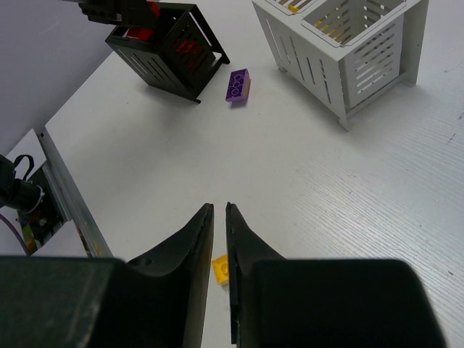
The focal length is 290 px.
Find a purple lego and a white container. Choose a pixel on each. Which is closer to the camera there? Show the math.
Purple lego: pixel (239, 81), depth ≈ 49.8 cm
White container: pixel (349, 50), depth ≈ 28.4 cm
Comparison: 28.4 < 49.8
Closer to the camera: white container
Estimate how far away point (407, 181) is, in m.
0.330
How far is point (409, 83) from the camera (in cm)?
37.7
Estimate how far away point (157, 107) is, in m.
0.606
